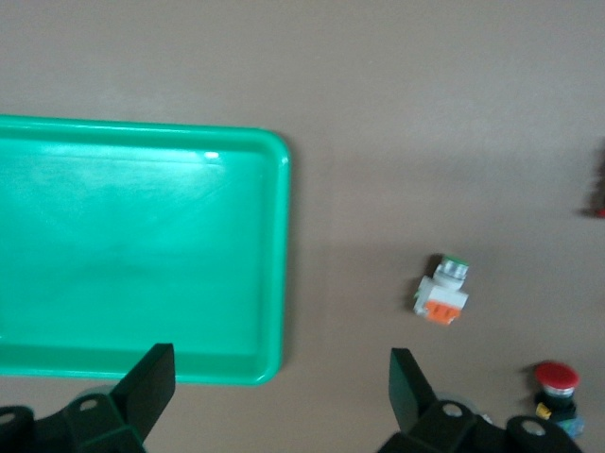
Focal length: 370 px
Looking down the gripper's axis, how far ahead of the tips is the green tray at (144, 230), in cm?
Looking down the gripper's axis, the fingertips are behind the green tray at (144, 230) by 19.6 centimeters.
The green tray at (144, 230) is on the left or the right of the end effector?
Compared with the jaws, the green tray at (144, 230) is off to the left.
